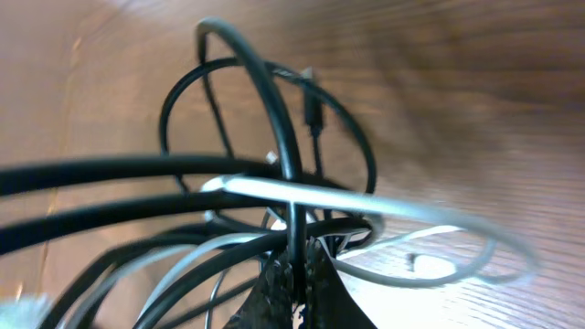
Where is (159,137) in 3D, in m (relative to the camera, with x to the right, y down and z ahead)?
(-0.197, -0.039, 0.448)

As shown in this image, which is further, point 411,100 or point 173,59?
point 173,59

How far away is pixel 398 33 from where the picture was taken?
238mm

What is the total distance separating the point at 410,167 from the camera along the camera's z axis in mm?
221

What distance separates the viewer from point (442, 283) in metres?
0.199

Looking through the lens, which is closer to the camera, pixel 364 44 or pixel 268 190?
pixel 268 190

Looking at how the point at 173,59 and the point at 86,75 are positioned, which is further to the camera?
the point at 86,75

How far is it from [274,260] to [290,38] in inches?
11.00

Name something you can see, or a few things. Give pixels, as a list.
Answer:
- upright black cable (292,178)
- white cable (366,203)

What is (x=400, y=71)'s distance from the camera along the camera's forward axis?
9.18 inches

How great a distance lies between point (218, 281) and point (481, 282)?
0.803 ft

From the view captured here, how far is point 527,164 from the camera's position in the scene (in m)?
0.178

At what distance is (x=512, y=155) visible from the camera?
0.183 meters

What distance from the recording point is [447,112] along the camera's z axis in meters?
0.209

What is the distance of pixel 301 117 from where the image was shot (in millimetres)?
289

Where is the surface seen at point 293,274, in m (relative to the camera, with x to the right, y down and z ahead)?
(0.001, 0.030, 0.079)

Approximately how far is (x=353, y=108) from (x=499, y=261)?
0.496ft

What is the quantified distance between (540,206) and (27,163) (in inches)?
38.02
